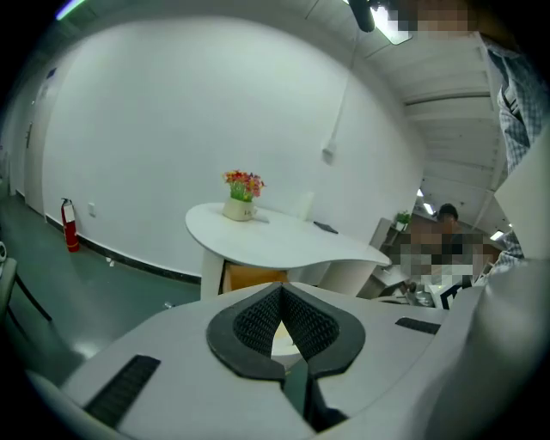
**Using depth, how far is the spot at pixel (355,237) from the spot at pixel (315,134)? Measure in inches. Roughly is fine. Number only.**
42

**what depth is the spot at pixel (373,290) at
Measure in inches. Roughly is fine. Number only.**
45

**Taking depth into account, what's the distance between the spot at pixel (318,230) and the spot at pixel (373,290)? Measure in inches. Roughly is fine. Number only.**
45

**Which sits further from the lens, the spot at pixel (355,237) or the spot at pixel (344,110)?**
spot at pixel (355,237)

